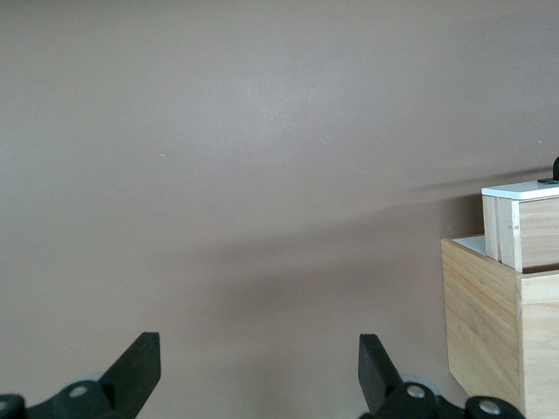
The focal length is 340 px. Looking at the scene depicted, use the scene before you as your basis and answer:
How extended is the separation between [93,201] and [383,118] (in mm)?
510

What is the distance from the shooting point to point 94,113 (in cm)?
55.2

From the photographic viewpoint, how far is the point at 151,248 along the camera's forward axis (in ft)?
1.94

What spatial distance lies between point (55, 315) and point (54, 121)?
34.4 cm

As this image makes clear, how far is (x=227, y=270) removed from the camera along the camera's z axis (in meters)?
0.60

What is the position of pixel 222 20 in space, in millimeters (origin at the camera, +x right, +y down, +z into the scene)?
(-94, -303, 528)

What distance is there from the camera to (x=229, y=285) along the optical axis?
60.0cm

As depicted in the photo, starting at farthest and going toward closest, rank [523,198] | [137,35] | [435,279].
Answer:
1. [435,279]
2. [137,35]
3. [523,198]

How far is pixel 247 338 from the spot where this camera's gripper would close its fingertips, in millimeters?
485

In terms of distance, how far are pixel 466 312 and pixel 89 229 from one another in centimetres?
63.9

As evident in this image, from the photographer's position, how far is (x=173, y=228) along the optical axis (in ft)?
1.92

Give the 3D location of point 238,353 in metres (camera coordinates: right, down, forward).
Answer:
(-0.081, 0.258, 0.622)

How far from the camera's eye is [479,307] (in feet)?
1.59

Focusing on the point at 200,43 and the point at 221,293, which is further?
the point at 221,293

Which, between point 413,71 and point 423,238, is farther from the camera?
point 423,238

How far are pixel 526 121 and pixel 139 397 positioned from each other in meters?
0.67

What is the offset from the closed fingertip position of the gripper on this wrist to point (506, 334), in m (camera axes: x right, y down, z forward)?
(0.294, 0.092, 0.261)

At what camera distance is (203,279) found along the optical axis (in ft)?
1.97

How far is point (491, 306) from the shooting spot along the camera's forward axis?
0.45 m

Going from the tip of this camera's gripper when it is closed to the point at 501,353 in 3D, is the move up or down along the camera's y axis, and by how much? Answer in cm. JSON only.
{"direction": "down", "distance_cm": 12.0}

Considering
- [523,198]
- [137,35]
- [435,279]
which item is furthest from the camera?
[435,279]

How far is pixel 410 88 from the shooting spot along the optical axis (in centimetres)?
54.8

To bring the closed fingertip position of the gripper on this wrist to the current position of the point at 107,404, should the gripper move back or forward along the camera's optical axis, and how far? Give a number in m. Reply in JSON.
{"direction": "back", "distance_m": 0.063}

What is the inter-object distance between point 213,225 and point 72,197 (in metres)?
0.25

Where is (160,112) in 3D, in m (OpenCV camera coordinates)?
(-0.200, -0.166, 0.552)

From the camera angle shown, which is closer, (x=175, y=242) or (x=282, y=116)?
(x=282, y=116)

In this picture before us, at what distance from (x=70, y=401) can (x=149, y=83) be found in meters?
0.54
